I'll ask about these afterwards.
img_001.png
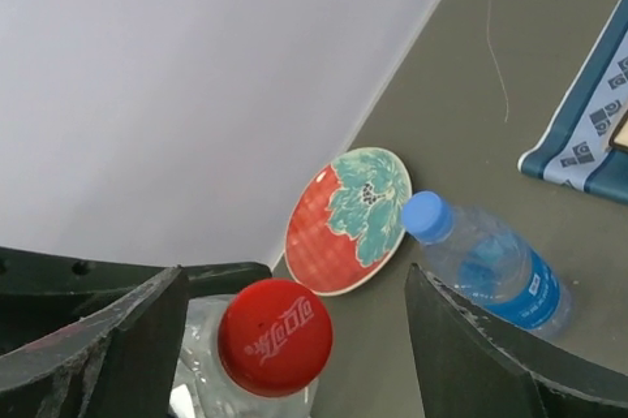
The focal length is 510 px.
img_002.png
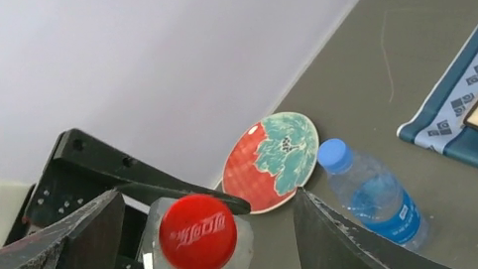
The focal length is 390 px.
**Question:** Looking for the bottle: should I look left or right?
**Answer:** right

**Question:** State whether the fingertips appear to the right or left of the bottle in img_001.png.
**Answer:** left

